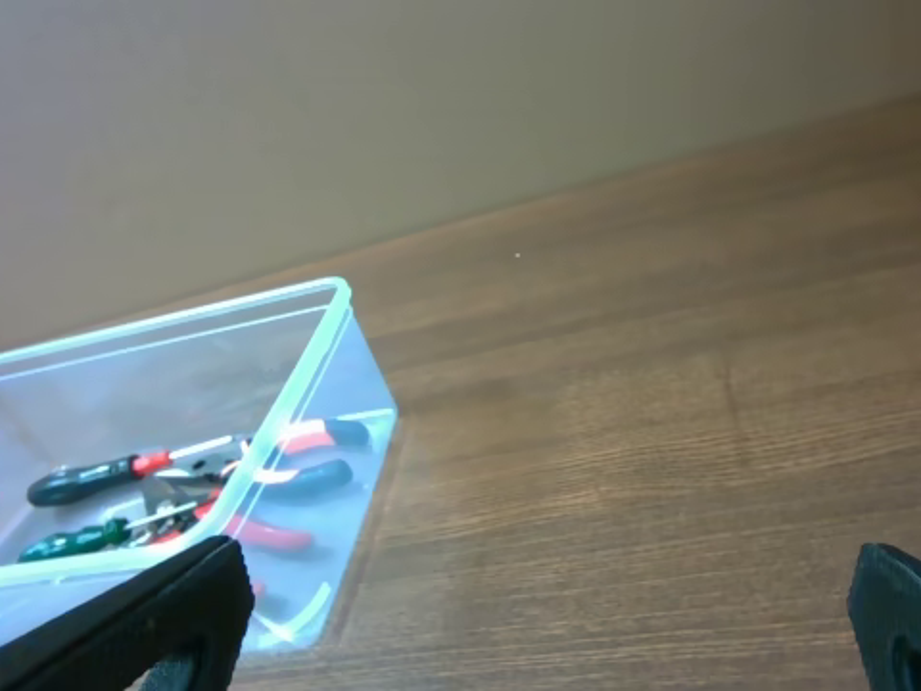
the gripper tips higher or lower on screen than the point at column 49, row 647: higher
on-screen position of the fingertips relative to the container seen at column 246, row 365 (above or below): below
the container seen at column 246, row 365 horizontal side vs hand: left
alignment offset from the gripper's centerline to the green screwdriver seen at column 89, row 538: 11 in left and 7 in down
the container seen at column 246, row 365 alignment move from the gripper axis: 8 in left and 4 in down
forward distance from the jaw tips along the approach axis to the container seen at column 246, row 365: 11 in
